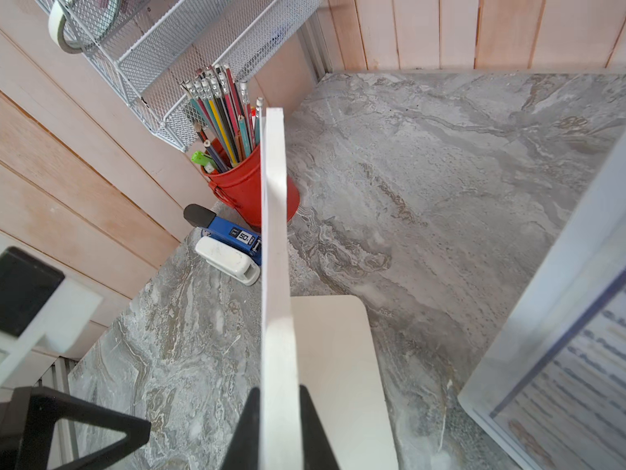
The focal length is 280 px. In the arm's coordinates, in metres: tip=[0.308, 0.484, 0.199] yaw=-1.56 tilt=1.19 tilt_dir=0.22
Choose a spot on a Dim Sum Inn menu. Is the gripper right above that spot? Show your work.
Dim Sum Inn menu: pixel (598, 414)
Going straight down, the gripper lands at: (390, 449)
Offset right in the picture: about 0.105 m
Offset up in the picture: about 0.004 m
Picture right, in the arm's axes = (cos(yaw), sin(yaw)) = (cos(-1.56), sin(-1.56)) = (0.011, -1.000)
Picture up, in the arm's axes = (-sin(yaw), cos(yaw)) = (1.000, 0.011)
Move = offset right * picture right + offset up * picture up = 0.105 * (0.011, -1.000) + 0.004 * (1.000, 0.011) = (0.005, -0.105) m
Target = tip + move = (0.308, 0.484) + (0.005, -0.105) = (0.313, 0.379) m
Distance to move = sqrt(0.005^2 + (-0.105)^2) = 0.105 m
Lined up (within 0.02 m)? 0.105 >= 0.02, so no
